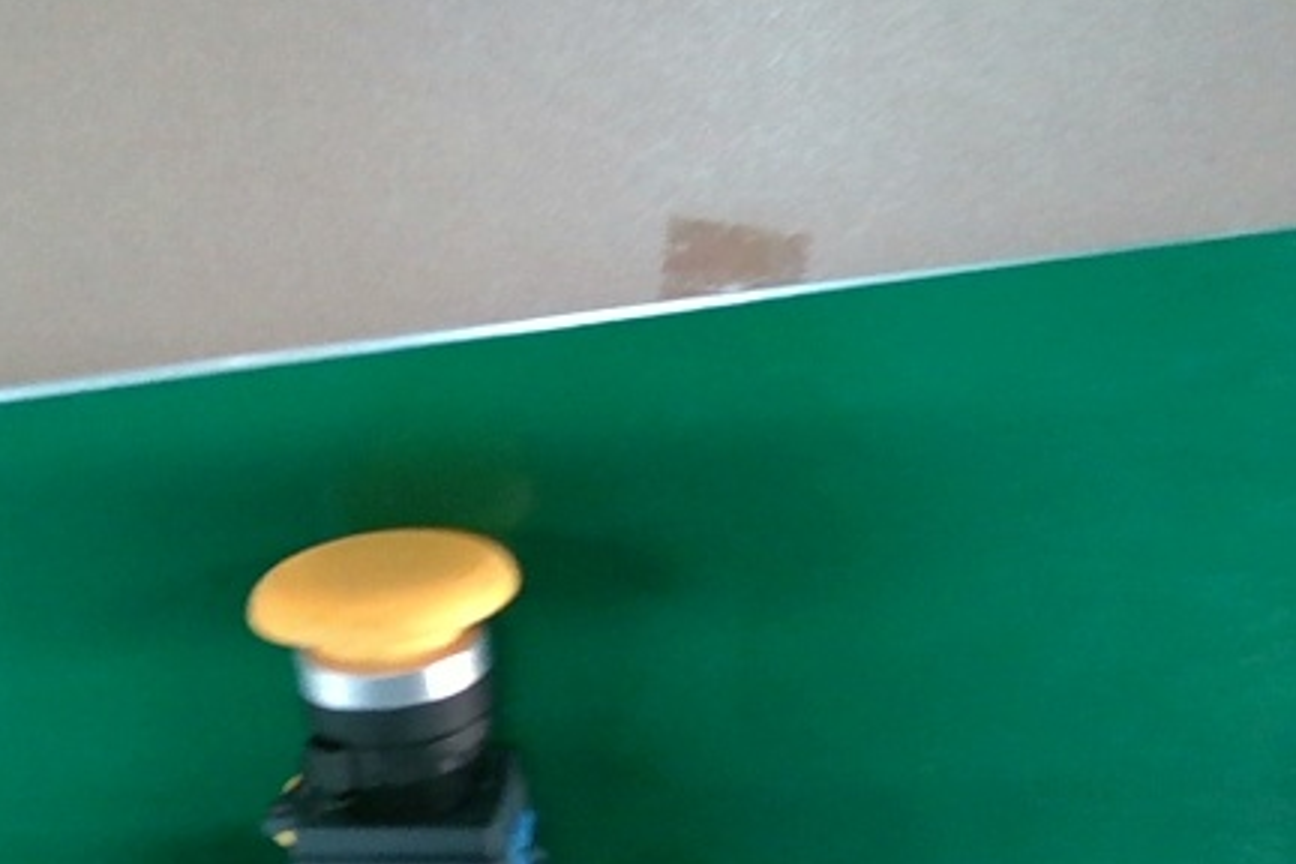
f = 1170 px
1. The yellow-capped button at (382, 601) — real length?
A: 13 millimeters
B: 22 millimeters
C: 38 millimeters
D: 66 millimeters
C
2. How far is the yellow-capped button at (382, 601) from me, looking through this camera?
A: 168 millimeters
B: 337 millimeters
A
